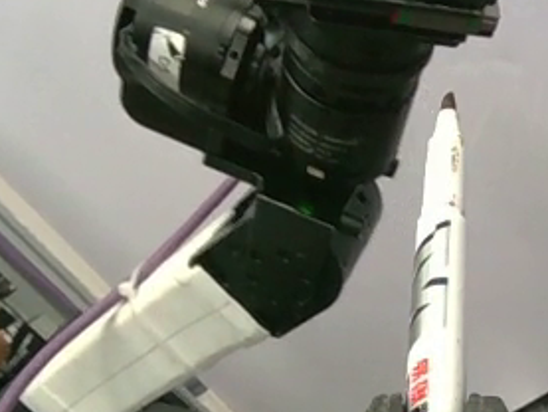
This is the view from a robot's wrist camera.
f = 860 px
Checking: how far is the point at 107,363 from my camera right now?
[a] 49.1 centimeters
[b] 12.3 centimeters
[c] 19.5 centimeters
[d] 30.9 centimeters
a
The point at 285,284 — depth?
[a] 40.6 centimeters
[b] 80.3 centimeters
a
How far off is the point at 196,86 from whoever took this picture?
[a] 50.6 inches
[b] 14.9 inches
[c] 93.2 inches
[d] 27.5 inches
b
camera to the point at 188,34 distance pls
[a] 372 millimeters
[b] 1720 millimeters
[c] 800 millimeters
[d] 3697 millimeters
a
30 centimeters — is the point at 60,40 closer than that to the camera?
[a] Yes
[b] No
b
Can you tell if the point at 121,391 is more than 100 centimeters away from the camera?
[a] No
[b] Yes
a
